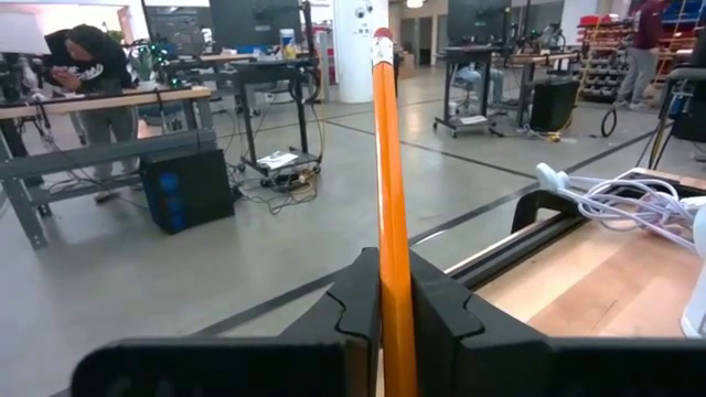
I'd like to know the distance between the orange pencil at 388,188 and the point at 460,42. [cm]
Close to 360.3 cm.
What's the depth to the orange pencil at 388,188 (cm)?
The camera is 10.1 cm from the orange pencil at 388,188.
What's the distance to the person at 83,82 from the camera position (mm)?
Maybe 1982 mm.
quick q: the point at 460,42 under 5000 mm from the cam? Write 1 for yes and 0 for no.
1
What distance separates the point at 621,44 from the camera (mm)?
3718 mm, roughly.
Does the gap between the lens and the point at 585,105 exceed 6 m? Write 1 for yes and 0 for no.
0
